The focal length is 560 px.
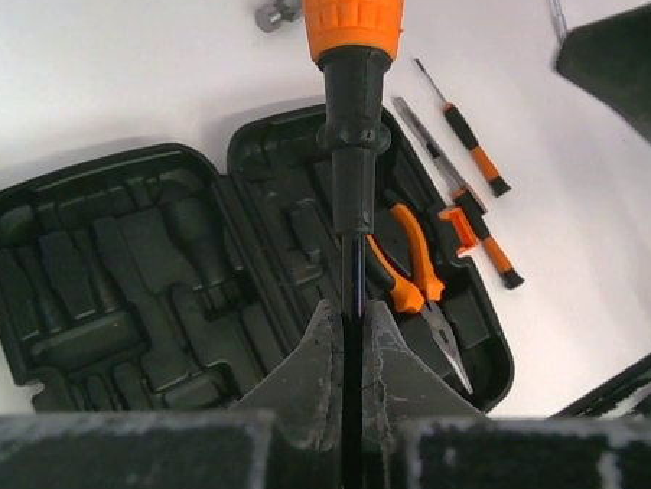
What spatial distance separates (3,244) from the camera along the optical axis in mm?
325

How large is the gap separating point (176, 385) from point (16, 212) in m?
0.136

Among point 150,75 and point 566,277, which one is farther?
point 566,277

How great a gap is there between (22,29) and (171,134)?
115 millimetres

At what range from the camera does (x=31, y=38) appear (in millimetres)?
385

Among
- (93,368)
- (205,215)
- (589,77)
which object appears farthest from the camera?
(205,215)

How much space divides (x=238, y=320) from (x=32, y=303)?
11.5 cm

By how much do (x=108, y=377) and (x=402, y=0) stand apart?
271mm

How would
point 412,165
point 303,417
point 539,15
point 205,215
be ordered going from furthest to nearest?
1. point 539,15
2. point 412,165
3. point 205,215
4. point 303,417

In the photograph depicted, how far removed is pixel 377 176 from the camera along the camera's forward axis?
0.442m

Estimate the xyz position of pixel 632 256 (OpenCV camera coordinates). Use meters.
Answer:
(0.308, 0.012, 0.541)

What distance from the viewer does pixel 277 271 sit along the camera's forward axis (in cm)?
36.7

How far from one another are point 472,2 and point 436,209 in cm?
26.1

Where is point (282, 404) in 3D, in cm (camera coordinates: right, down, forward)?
(-0.6, 2.4, 8.3)

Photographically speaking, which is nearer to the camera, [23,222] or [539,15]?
[23,222]

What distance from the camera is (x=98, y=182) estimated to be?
1.162 ft

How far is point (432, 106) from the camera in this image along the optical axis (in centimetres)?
49.7

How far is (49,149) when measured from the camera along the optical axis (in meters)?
0.369

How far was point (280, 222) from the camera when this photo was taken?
15.35 inches

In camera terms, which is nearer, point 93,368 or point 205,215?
point 93,368

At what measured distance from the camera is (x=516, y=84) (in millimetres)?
545

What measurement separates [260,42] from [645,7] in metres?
0.335

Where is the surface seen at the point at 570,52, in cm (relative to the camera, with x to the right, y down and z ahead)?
(7.3, -5.7, 16.1)
